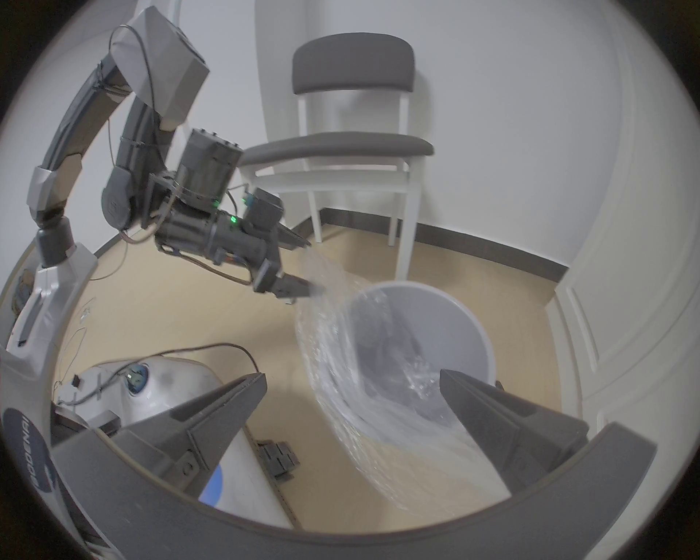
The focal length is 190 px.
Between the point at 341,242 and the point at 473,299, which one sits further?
the point at 341,242

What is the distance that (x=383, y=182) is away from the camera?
1.022 feet

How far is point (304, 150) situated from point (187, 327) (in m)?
0.679

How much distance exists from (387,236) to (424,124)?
19.59 inches

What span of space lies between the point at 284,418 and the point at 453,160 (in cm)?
92.7

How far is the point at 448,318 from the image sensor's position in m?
0.281

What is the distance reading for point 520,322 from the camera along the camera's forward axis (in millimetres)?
483

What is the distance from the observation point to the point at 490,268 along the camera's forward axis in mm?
685

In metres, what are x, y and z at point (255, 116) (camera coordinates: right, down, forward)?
(-0.318, -0.549, 0.469)

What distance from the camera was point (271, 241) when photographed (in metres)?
0.209

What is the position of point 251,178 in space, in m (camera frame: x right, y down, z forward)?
(-0.205, -0.212, 0.339)

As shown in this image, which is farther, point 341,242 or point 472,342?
point 341,242

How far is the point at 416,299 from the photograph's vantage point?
11.95 inches

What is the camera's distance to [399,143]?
24.7 cm

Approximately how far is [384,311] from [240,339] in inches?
17.58

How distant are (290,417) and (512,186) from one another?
977 mm

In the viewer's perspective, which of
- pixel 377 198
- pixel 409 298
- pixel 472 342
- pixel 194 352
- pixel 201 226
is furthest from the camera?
pixel 377 198

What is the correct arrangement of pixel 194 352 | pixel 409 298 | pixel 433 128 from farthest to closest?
pixel 433 128 > pixel 194 352 > pixel 409 298

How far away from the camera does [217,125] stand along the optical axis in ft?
1.671

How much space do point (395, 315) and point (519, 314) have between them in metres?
0.539

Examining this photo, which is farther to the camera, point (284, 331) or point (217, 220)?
point (284, 331)

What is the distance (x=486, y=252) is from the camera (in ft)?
2.312

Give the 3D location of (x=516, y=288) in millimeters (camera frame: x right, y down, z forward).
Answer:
(652, 33, 590)
